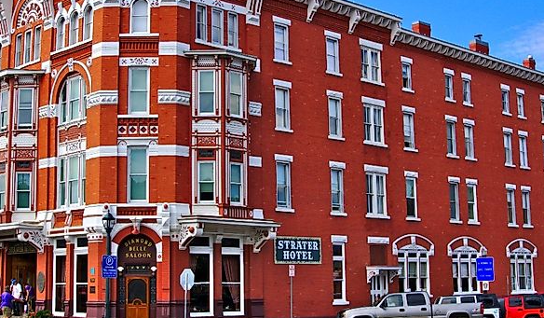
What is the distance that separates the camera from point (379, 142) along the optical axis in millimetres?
46390

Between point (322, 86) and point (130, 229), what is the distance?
1270cm

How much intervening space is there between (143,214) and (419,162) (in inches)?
697

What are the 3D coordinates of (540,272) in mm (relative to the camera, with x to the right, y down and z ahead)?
(16604, 7021, 55005)

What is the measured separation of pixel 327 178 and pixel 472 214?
39.8 ft

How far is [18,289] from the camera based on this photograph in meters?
40.3

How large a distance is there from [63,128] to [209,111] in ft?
22.7

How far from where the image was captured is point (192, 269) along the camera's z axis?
122ft

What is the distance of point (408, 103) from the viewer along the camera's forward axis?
4835cm

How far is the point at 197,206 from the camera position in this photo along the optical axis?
3732 centimetres

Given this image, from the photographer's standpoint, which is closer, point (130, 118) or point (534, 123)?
point (130, 118)

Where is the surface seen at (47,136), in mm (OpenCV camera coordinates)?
(-10321, -1026, 40705)

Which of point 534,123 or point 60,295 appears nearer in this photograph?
point 60,295

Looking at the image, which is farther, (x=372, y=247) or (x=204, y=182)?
(x=372, y=247)

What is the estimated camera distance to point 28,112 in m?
41.7

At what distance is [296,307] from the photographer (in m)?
40.4

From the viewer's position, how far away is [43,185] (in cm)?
4048

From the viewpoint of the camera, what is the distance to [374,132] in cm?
4620

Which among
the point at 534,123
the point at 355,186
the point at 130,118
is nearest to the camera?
the point at 130,118

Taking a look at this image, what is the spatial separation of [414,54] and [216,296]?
19513 mm

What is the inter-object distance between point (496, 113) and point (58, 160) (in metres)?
27.5

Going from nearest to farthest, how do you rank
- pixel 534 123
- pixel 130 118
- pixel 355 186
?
pixel 130 118 < pixel 355 186 < pixel 534 123

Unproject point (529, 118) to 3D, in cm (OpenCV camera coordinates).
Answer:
(1648, -256, 5688)
